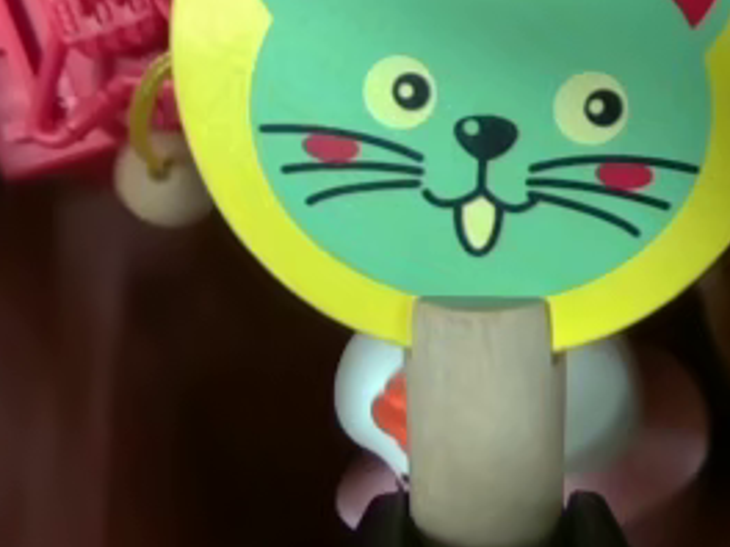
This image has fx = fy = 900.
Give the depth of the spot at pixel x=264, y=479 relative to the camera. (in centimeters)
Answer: Around 19 centimeters.
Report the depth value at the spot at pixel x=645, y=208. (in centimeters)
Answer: That's 8 centimeters.
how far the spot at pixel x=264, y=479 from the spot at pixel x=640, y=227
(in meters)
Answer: I'd say 0.13 meters.
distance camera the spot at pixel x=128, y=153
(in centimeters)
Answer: It's about 12 centimeters away.
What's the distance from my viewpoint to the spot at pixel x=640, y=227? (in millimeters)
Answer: Somewhere near 76 millimeters.
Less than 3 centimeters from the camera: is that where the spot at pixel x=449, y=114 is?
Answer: No
